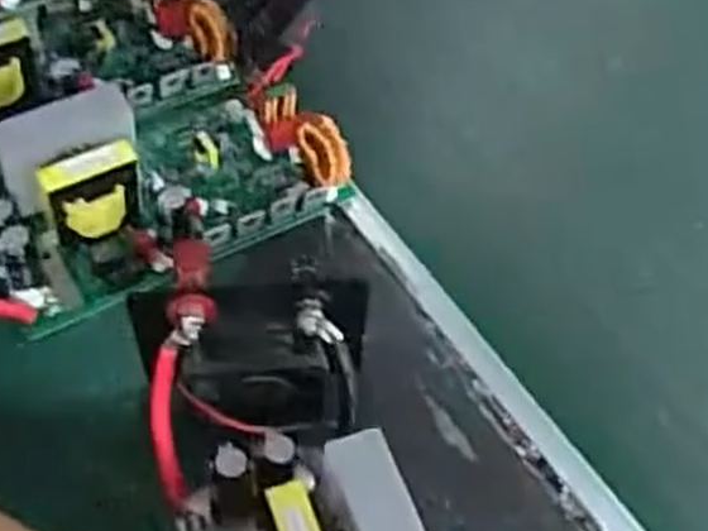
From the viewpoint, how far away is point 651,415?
152.5cm

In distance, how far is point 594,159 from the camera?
1.251 meters

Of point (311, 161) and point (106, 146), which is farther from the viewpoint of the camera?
point (311, 161)

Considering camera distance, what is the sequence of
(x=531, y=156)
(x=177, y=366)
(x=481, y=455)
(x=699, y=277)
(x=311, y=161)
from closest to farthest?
(x=177, y=366), (x=481, y=455), (x=311, y=161), (x=531, y=156), (x=699, y=277)

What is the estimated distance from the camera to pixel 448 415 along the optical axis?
487mm

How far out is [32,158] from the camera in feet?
1.599

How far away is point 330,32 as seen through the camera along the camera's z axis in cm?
122.1

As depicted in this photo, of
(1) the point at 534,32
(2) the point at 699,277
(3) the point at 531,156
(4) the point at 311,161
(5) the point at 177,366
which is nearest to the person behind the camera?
(5) the point at 177,366

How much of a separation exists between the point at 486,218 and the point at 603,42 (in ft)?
1.011

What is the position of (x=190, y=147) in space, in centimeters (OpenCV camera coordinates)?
(-9.3, -6.7, 56.1)

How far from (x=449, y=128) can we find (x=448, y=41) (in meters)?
0.121

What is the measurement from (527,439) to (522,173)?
32.92 inches

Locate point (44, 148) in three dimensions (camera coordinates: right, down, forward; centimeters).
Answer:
(-15.3, -5.8, 48.7)

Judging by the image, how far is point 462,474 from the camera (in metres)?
0.478

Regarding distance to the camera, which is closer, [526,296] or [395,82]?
[395,82]

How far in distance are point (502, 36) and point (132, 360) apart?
794 millimetres

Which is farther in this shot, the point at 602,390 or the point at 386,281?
the point at 602,390

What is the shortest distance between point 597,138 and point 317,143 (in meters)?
0.772

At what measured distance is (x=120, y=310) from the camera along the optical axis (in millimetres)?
495

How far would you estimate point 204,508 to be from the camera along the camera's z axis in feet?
1.447

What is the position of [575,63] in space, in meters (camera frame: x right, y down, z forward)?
(0.257, -0.235, 1.157)

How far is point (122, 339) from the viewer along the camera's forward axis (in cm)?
49.3

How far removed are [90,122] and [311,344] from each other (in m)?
0.173
